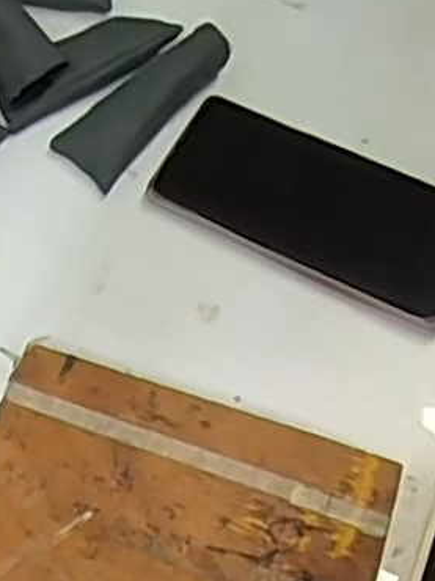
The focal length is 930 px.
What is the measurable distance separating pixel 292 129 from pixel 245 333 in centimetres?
11.7

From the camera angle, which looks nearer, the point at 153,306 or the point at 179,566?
the point at 179,566

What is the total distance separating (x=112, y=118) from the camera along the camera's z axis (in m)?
0.50

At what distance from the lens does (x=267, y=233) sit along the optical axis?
1.524ft

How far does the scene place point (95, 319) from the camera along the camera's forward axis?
45.2cm

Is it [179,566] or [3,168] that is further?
[3,168]

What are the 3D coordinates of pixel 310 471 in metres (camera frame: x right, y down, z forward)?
(0.040, 0.079, 0.405)

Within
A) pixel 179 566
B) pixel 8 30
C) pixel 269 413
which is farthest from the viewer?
pixel 8 30

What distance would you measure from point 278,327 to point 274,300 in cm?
1.4

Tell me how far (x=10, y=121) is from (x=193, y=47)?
10.6 cm

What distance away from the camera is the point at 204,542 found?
387 mm

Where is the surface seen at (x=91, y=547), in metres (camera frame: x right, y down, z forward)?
(-0.052, 0.107, 0.382)

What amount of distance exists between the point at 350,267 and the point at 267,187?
6.2cm

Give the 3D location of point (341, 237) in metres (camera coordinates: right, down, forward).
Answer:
(0.062, -0.026, 0.473)

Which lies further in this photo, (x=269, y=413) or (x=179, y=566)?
(x=269, y=413)

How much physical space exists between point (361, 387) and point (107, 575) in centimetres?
14.8

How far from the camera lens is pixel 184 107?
0.50 m

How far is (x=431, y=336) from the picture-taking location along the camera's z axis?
1.477 feet

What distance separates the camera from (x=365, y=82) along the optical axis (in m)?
0.54

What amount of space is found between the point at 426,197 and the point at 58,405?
0.21m

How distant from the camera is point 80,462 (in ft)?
1.31

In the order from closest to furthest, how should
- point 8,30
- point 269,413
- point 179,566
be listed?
point 179,566
point 269,413
point 8,30

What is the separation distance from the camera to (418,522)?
40.9cm
